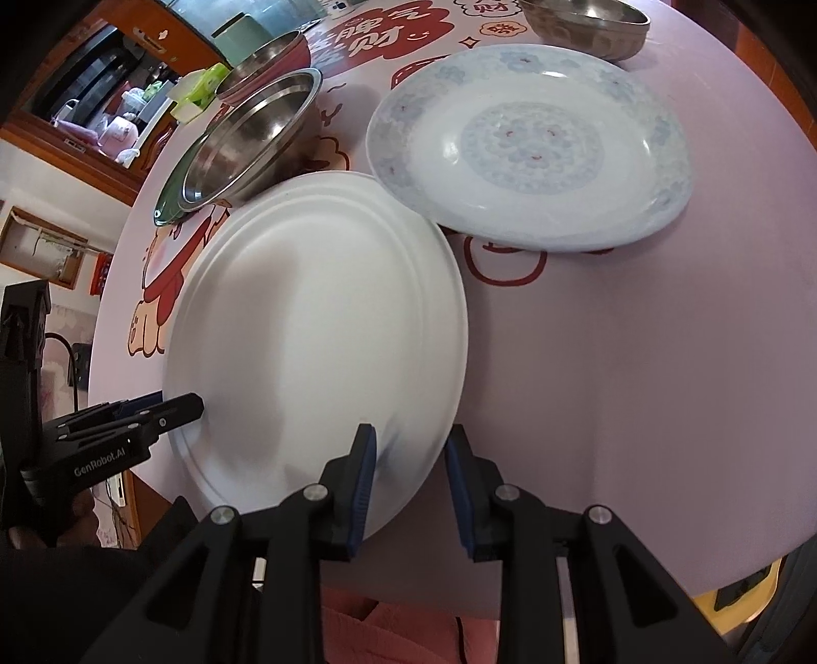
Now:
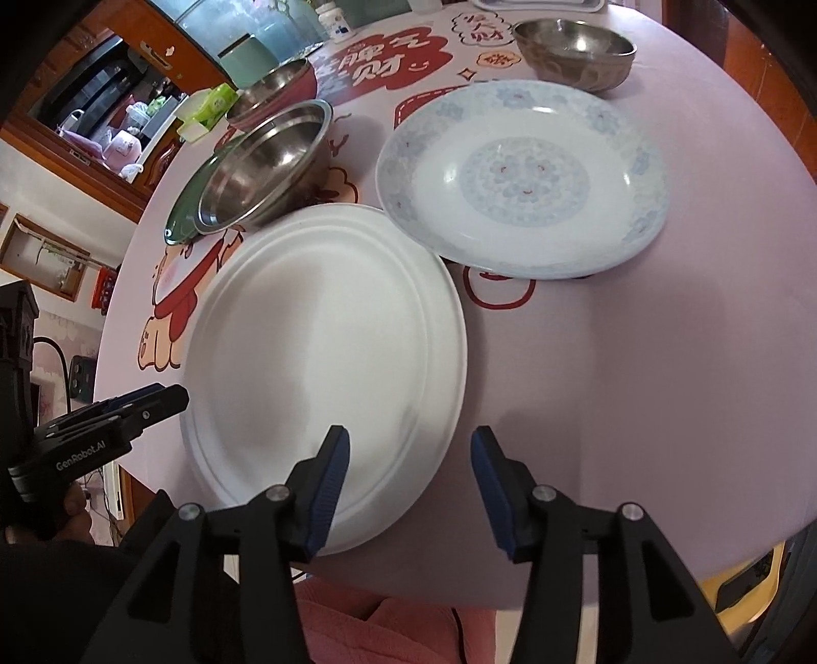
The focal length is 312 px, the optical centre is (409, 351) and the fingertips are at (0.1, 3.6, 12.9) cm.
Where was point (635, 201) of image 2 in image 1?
[657, 171]
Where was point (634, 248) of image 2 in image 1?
[659, 221]
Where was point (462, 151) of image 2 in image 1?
[463, 114]
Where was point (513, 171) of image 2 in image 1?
[520, 135]
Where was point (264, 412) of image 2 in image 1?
[250, 405]
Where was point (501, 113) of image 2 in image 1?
[506, 77]
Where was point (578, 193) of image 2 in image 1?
[593, 160]
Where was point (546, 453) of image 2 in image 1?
[556, 450]
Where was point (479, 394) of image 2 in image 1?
[482, 382]
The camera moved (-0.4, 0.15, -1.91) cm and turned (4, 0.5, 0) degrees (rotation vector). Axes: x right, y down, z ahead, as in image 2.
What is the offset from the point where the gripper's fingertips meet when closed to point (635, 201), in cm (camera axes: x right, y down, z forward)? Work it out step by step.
Match in image 1: (657, 171)
Lens distortion: too large to triangulate
Depth ≈ 12.6 cm
Right of the camera ≈ 12.7 cm
Down from the camera ≈ -8.5 cm
Offset = (right, down, depth) - fingertips = (12.7, -8.5, 12.6) - (0.1, 3.6, 12.9) = (12.6, -12.1, -0.3) cm
If I closed now, would that point be between the fingertips? no
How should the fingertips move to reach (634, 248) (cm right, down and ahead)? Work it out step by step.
Match in image 1: (659, 221)
Lens distortion: too large to triangulate
Depth ≈ 11.6 cm
Right of the camera ≈ 10.8 cm
Down from the camera ≈ -5.0 cm
Offset = (right, down, depth) - fingertips = (10.8, -5.0, 11.6) - (0.1, 3.6, 12.9) = (10.7, -8.6, -1.3) cm
If I closed now, would that point be between the fingertips? no
